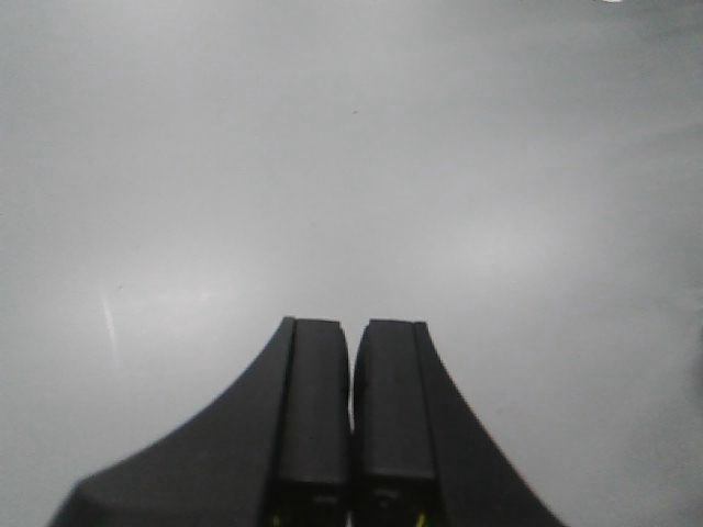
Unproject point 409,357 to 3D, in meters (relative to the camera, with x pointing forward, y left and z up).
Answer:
(0.099, -0.013, -0.022)

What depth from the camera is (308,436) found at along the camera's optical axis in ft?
0.26

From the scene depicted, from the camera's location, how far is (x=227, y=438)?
0.243 ft

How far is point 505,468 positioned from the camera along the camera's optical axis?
7.4 centimetres

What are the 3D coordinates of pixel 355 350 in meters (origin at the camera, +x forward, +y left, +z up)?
(1.033, -0.031, -0.213)

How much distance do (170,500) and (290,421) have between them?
0.03 m

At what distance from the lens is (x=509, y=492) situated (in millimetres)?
68

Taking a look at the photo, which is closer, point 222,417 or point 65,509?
point 65,509

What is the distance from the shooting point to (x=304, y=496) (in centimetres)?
7.3

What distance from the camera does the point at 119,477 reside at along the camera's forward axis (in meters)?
0.06

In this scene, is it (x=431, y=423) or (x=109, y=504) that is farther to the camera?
(x=431, y=423)

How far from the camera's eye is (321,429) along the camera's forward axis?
0.08m

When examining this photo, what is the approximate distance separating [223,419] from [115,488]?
0.02 meters

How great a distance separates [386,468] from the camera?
0.243ft

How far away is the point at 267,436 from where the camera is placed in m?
0.07

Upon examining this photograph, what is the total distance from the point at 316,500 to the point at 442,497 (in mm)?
18

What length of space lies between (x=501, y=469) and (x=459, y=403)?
1.6 cm

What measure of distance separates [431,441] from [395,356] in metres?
0.02

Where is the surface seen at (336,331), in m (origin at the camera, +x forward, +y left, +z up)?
(0.108, 0.000, -0.018)
